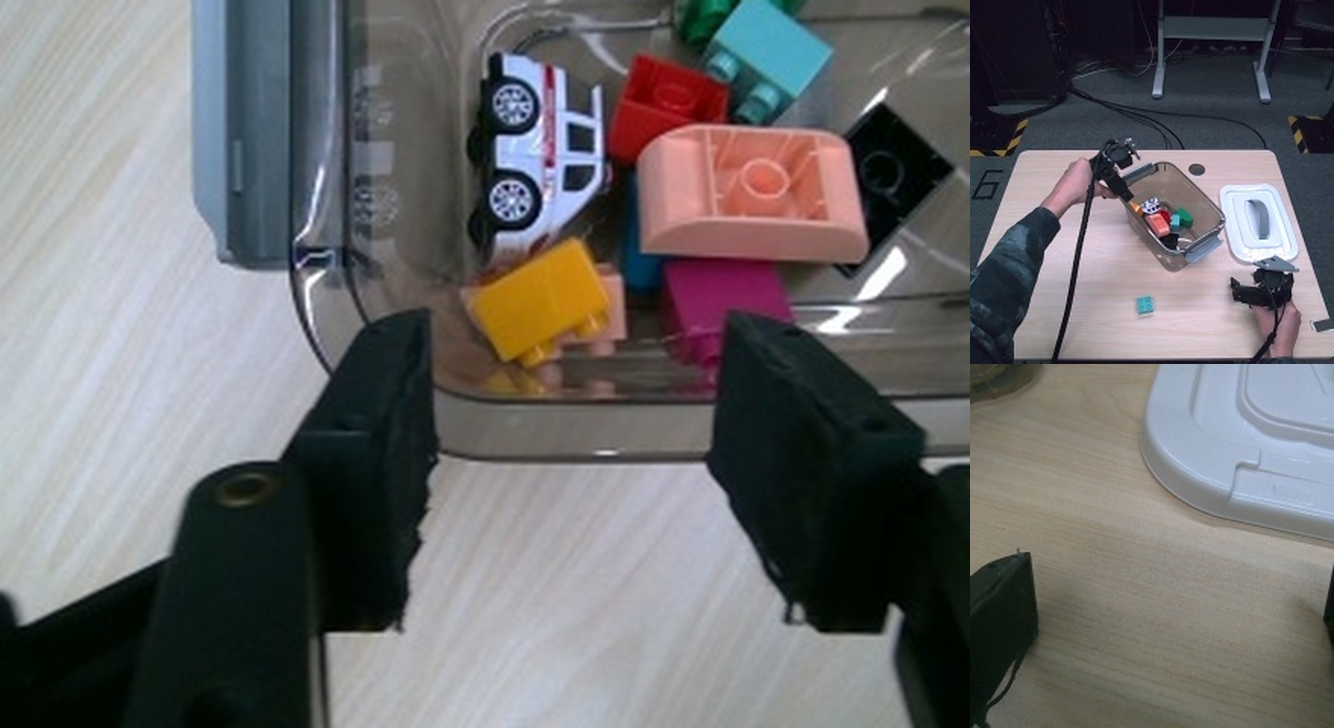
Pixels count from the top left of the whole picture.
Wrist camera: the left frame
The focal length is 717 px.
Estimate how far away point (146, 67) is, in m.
0.26
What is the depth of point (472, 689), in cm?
24.5
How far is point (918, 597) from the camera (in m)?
0.07
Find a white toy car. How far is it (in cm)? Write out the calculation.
Position in the image: (534, 152)
Endpoints: (537, 244), (544, 62)
Size in pixels = √((544 − 537)² + (244 − 62)²) = 182 px
Actual size ≈ 5.4 cm
Distance = focal length × actual size ÷ size in pixels = 717 × 5.4 ÷ 182 = 21.3 cm
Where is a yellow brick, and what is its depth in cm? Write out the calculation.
Position in the image: (537, 304)
Endpoints: (484, 336), (599, 278)
Size in pixels = √((599 − 484)² + (336 − 278)²) = 129 px
Actual size ≈ 3.6 cm
Distance = focal length × actual size ÷ size in pixels = 717 × 3.6 ÷ 129 = 20.0 cm
